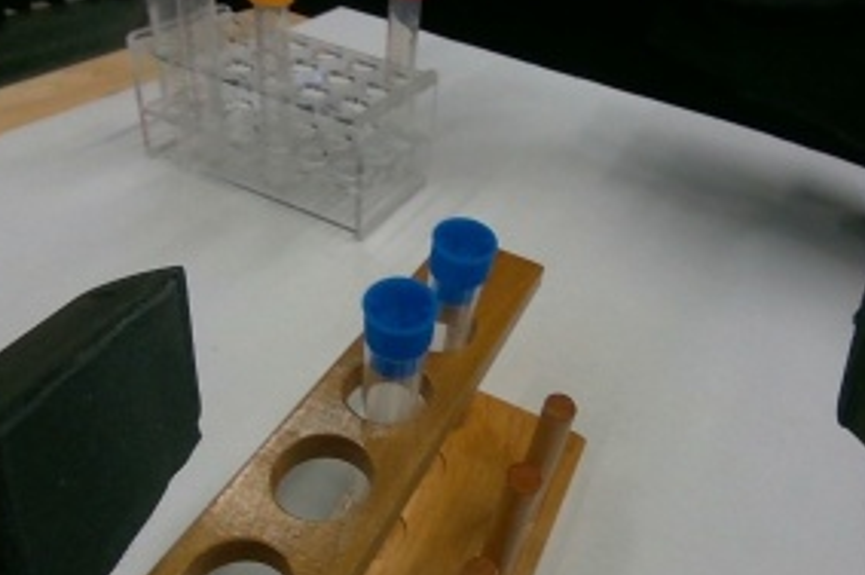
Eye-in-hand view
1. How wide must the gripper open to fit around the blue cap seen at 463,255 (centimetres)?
1.5 centimetres
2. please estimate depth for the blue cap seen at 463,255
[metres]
0.164 metres
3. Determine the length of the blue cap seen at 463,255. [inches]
0.8 inches
